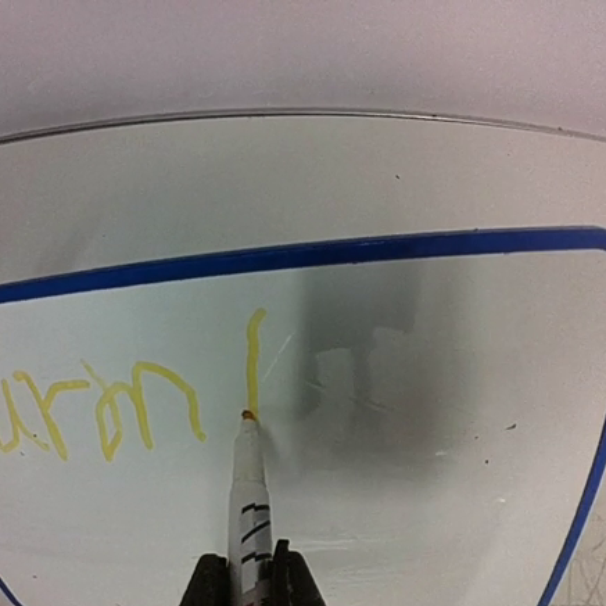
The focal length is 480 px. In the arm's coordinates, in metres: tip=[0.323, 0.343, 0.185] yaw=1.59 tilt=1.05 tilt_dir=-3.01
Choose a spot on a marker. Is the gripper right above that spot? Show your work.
Marker: at (250, 548)
Going straight down, the gripper lands at: (318, 593)
Gap right in the image ≈ -0.001 m
Gap up in the image ≈ 0.004 m
Image right, in the arm's axes = (cos(yaw), sin(yaw)) = (cos(1.59), sin(1.59)) = (-0.019, 1.000)
Image up, in the arm's axes = (-sin(yaw), cos(yaw)) = (-1.000, -0.019)
Move = gap right × image right + gap up × image up = -0.001 × (-0.019, 1.000) + 0.004 × (-1.000, -0.019) = (-0.004, -0.001) m
New position = tip + move = (0.323, 0.343) + (-0.004, -0.001) = (0.319, 0.342) m
Length of the move = √((-0.004)² + (-0.001)²) = 0.004 m
Lined up (within 0.02 m)? 0.004 < 0.02, so yes
